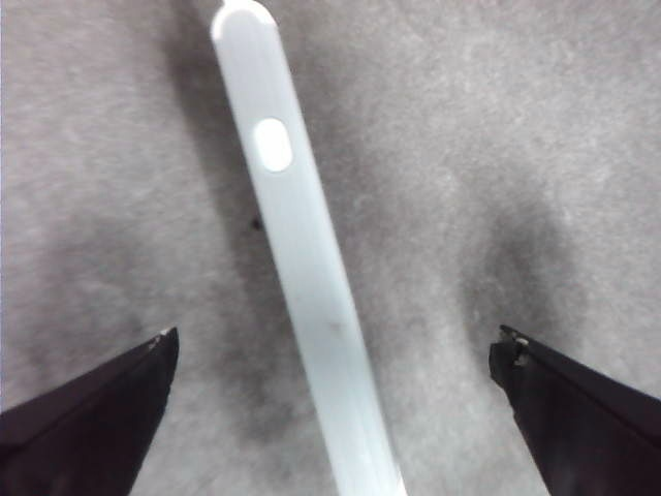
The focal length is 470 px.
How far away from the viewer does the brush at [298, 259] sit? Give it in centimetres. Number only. 15.1
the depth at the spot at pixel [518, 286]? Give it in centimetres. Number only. 15.6
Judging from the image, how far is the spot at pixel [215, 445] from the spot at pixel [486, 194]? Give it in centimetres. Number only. 12.0
